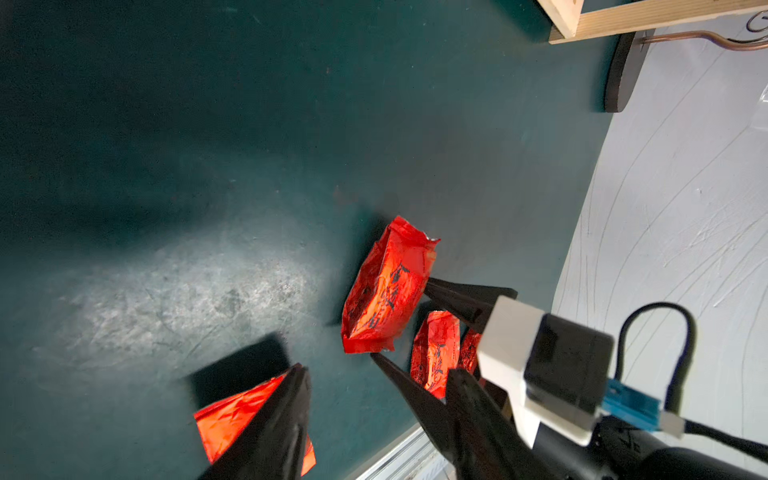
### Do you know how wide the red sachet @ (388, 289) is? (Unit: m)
0.050 m wide.

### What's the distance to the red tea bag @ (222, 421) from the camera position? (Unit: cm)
Around 14.0 cm.

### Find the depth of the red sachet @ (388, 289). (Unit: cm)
Its depth is about 18.2 cm.

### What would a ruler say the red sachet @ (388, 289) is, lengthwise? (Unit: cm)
My estimate is 9.2 cm.

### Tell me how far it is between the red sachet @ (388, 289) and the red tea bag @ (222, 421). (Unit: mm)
112 mm or so.

